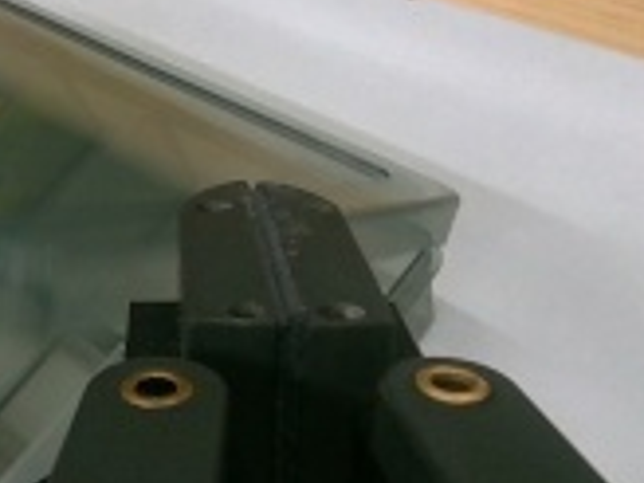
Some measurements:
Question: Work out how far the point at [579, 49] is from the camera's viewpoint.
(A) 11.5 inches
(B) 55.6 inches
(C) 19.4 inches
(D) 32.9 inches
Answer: A

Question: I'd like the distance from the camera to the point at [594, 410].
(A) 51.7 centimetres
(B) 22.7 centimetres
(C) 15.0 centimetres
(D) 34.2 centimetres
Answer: B

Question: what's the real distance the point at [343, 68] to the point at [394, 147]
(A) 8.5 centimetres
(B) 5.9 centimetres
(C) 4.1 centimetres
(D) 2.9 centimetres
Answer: C

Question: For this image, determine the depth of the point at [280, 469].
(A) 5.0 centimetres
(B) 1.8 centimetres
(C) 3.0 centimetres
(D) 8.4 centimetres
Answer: D

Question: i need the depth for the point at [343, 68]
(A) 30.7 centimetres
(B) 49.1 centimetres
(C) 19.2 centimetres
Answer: A

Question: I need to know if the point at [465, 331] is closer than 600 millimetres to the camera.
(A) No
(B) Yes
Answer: B

